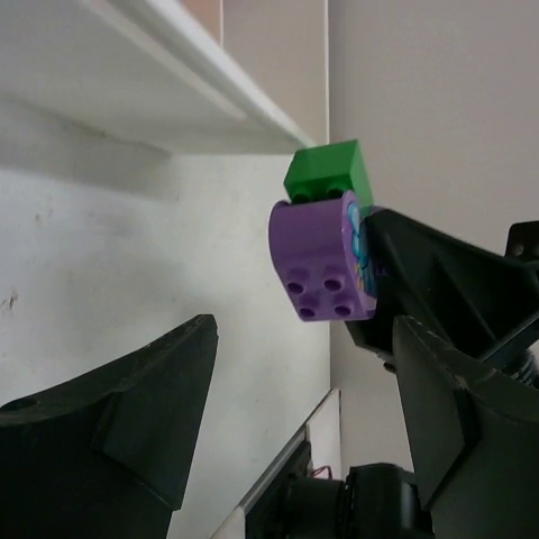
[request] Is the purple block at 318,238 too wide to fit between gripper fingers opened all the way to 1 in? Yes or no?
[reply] Yes.
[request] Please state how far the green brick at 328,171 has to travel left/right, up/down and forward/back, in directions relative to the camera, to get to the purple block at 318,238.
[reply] 0.2 in left; 1.2 in down; 0.6 in back.
